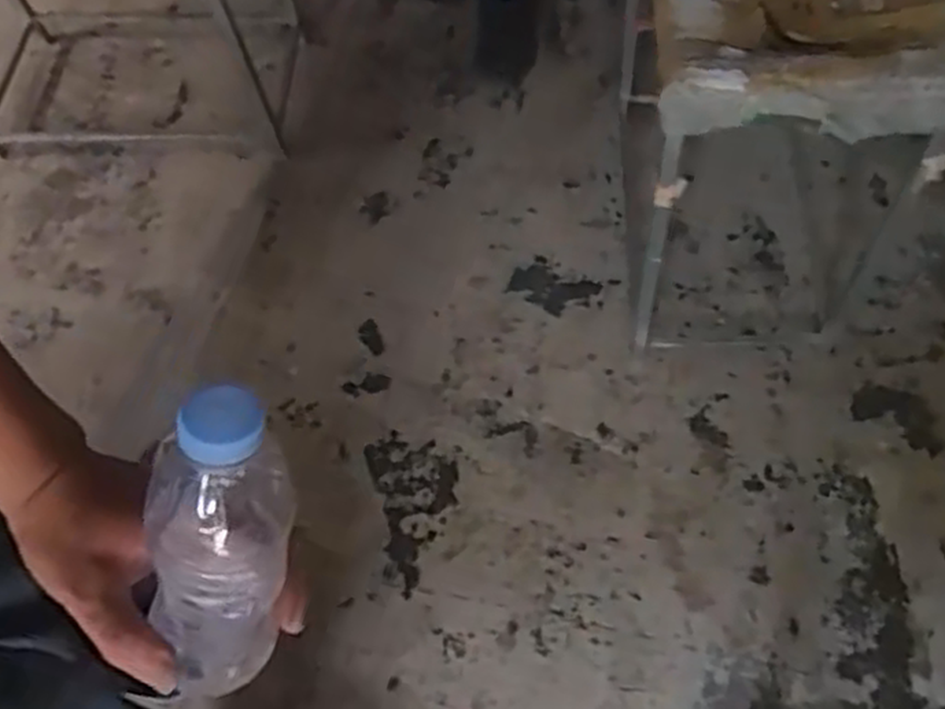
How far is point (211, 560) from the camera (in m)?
0.36
